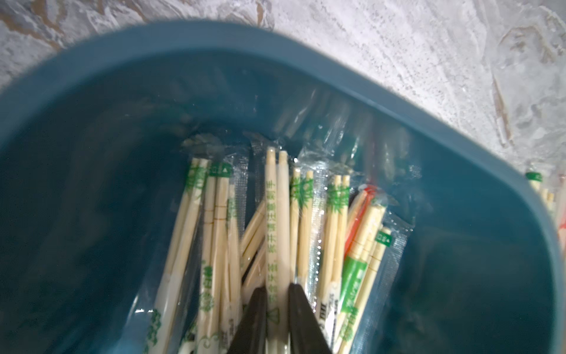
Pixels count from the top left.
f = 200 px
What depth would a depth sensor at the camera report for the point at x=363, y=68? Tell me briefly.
It's roughly 11.8 cm from the lens.
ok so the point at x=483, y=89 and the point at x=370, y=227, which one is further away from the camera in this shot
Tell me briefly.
The point at x=483, y=89 is further away.
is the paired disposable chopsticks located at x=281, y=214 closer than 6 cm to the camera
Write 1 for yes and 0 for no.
0
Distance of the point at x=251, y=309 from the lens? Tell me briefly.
It's 7.5 cm away.
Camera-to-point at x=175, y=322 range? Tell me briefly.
It's roughly 8.5 cm from the lens.
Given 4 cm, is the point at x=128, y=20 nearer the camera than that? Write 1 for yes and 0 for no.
0
